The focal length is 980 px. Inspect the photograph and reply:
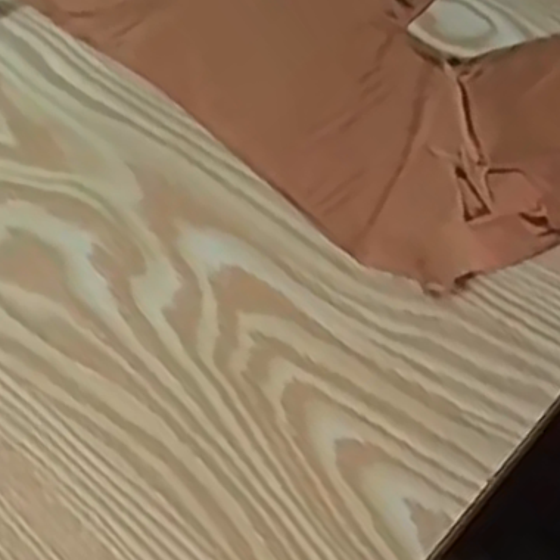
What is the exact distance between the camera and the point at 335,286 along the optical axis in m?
0.422

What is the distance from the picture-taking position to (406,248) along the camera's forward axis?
428 millimetres

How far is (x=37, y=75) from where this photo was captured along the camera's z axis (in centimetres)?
51.8

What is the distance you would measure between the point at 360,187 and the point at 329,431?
0.415 feet

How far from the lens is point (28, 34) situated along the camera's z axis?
539mm

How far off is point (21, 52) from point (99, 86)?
0.056 m

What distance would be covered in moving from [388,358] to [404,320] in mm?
20

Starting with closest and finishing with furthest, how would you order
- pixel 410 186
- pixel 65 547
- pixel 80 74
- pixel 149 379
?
1. pixel 65 547
2. pixel 149 379
3. pixel 410 186
4. pixel 80 74

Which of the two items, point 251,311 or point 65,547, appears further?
point 251,311

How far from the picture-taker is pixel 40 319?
422mm

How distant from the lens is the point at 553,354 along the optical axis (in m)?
0.395

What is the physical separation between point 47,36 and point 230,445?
277mm

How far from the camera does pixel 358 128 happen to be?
0.483m

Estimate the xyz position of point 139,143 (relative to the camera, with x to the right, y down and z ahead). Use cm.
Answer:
(-7.0, -6.8, 48.3)

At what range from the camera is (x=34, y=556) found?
1.176 feet

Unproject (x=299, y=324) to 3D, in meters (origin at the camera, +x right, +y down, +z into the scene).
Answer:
(0.008, 0.018, 0.412)

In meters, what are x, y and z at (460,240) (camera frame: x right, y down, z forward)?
(0.078, -0.017, 0.427)

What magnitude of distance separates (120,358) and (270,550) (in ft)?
0.335

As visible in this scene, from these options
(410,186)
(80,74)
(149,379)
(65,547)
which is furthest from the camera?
(80,74)

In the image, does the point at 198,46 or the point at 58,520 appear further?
the point at 198,46

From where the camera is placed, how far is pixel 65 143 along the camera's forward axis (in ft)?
1.594

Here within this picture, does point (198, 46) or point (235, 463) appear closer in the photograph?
point (235, 463)

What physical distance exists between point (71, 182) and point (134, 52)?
100mm
